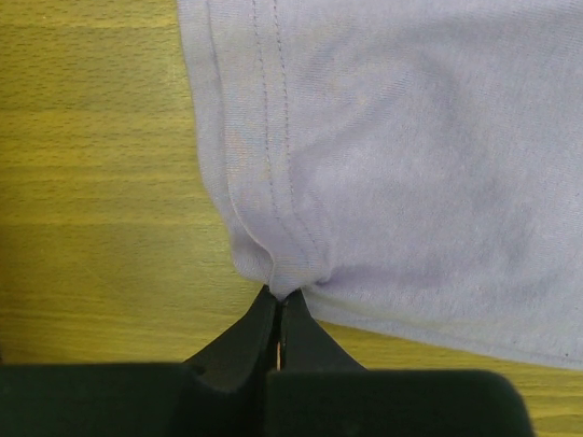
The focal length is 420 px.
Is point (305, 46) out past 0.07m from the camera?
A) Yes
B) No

A

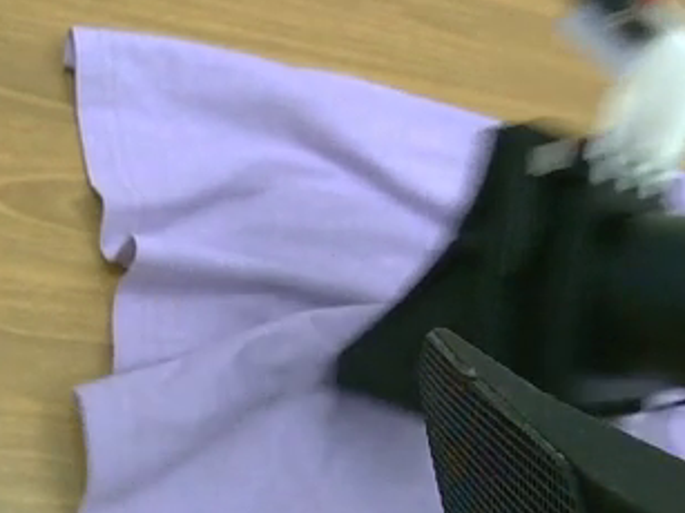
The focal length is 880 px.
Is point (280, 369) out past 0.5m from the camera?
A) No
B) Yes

A

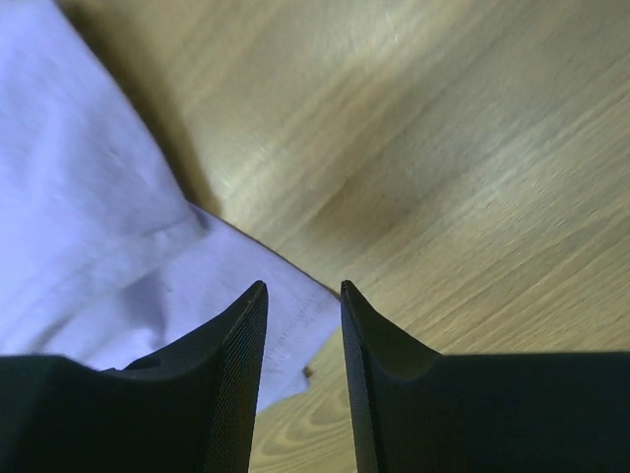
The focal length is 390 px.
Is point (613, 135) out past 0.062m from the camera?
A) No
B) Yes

B

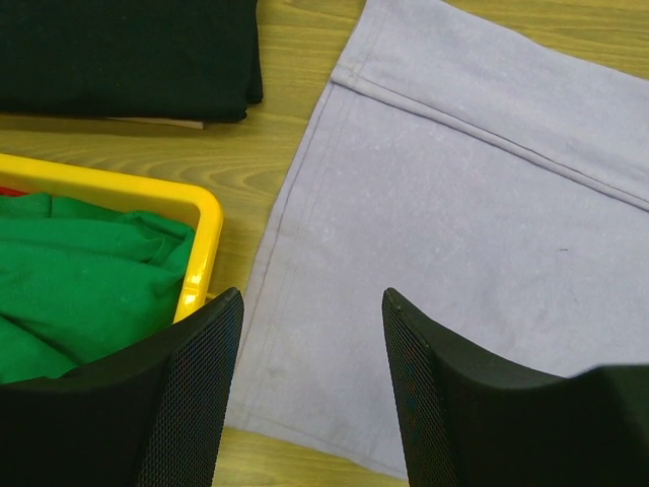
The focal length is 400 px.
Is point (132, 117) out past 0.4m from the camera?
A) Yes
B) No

B

